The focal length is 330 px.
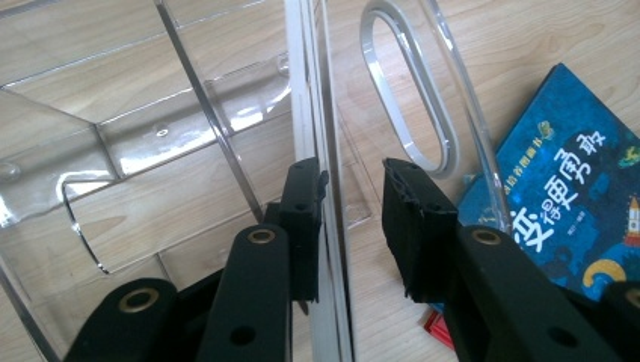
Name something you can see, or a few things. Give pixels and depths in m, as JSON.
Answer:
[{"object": "blue book", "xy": [574, 172], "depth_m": 0.261}, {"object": "rack", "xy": [153, 136], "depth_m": 0.230}]

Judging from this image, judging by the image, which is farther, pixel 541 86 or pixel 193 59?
pixel 541 86

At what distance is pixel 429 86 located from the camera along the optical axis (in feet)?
0.408

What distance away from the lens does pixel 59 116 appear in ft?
0.721

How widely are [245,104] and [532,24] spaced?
260 mm

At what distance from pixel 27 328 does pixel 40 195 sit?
0.089 meters

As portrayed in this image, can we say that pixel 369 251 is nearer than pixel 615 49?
Yes

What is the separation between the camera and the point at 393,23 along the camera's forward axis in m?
0.126

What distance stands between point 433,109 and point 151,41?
8.08 inches

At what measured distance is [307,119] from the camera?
118mm

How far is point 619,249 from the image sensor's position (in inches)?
10.63

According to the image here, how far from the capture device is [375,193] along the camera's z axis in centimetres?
26.0

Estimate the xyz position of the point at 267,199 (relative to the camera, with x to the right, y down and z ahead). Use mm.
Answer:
(-39, 14, 246)

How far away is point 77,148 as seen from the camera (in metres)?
0.222

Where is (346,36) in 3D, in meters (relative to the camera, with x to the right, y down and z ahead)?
(0.021, -0.113, 0.256)

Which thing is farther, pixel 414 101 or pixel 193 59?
pixel 414 101

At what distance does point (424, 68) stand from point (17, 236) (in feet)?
0.885

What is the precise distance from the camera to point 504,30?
0.926 feet
